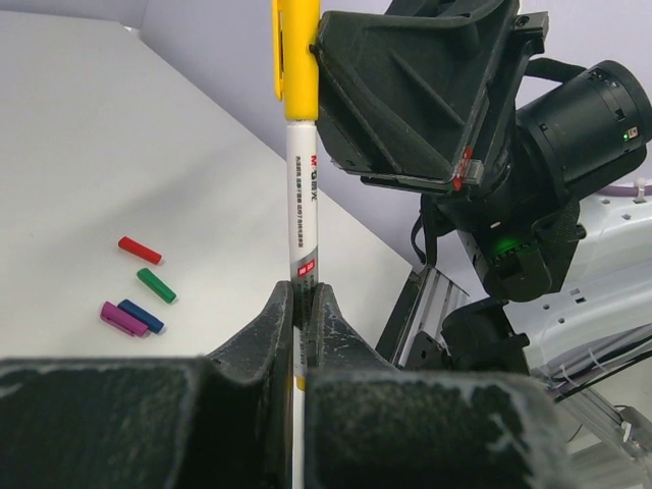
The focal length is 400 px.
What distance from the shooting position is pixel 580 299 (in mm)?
370

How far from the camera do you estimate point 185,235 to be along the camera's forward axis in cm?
45.9

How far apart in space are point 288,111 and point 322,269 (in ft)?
1.43

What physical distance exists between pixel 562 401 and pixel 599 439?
116mm

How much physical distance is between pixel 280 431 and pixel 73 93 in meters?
0.61

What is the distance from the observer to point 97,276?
36.4cm

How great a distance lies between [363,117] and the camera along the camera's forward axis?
0.15m

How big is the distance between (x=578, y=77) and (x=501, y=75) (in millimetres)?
93

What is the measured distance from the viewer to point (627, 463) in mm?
707

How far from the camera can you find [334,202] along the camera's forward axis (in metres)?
0.71

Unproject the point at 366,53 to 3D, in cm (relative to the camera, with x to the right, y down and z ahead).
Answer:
(1.4, -6.5, 13.2)

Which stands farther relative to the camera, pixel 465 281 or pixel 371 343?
pixel 465 281

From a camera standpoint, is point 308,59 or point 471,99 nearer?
point 308,59

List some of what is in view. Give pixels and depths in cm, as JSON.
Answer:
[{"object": "worktop", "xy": [92, 132], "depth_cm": 49.1}, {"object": "thin white marker pen", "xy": [304, 214], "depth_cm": 13.5}]

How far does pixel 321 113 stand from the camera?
15.4cm

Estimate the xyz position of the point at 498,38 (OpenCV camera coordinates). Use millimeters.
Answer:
(78, -93, 176)

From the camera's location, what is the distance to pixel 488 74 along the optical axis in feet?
0.57

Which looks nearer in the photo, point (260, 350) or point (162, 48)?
point (260, 350)
